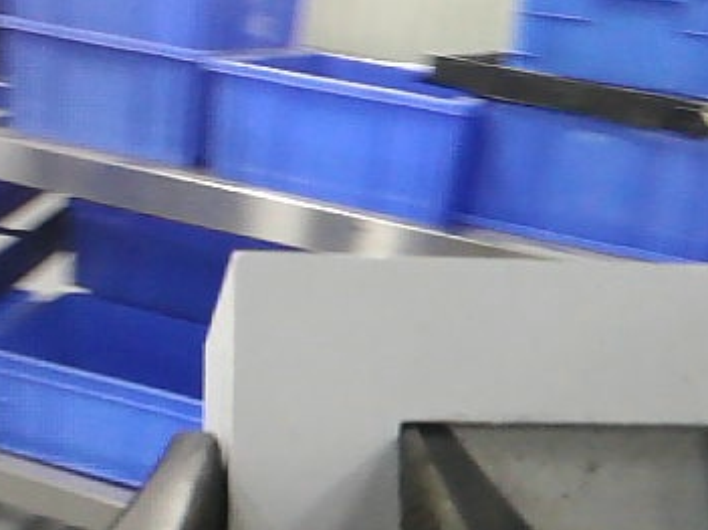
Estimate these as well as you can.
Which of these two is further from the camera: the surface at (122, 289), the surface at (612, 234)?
The surface at (122, 289)
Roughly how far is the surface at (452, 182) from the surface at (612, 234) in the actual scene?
Roughly 0.22 m
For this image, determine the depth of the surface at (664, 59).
Roughly 1.25 m
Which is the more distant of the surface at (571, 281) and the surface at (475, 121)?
The surface at (475, 121)
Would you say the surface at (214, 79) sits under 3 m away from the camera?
Yes
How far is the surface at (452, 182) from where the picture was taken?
Roughly 1.24 m
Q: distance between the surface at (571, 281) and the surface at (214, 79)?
Roughly 1.23 m
